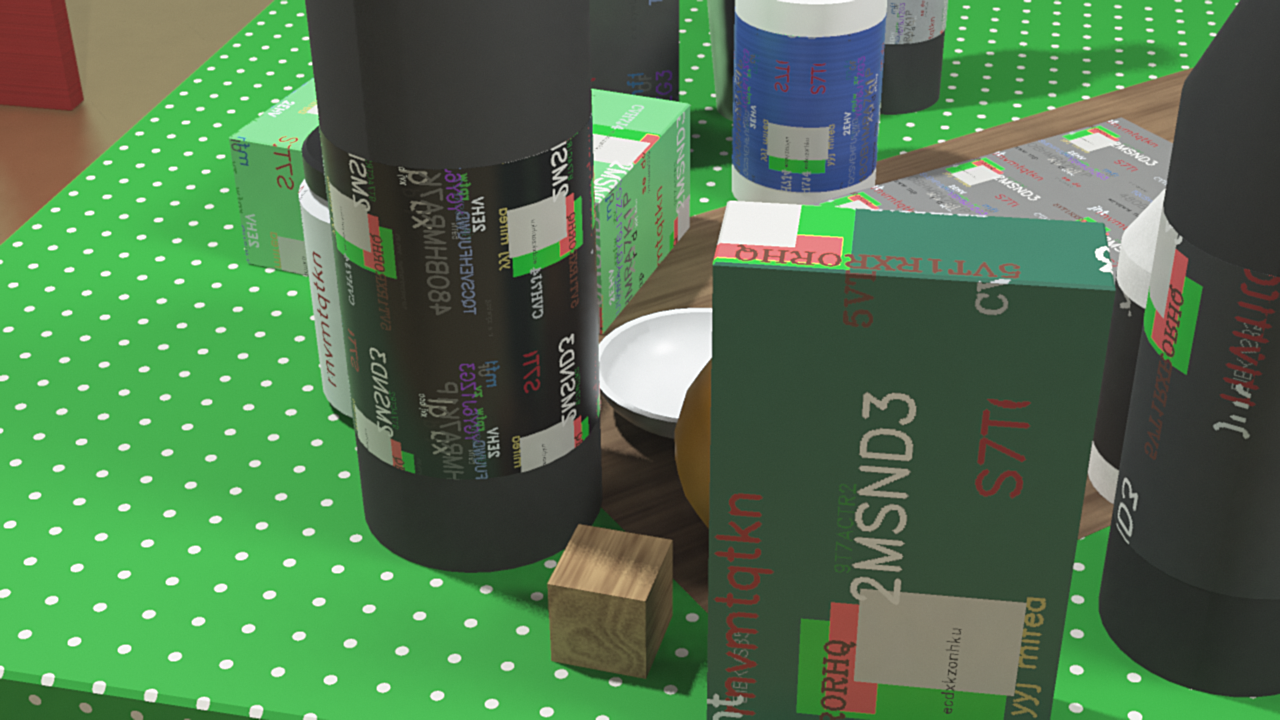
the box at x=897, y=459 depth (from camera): 48 centimetres
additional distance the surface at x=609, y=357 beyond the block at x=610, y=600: 15 centimetres
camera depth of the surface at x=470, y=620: 59 centimetres
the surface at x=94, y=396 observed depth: 71 centimetres
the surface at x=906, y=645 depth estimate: 51 centimetres
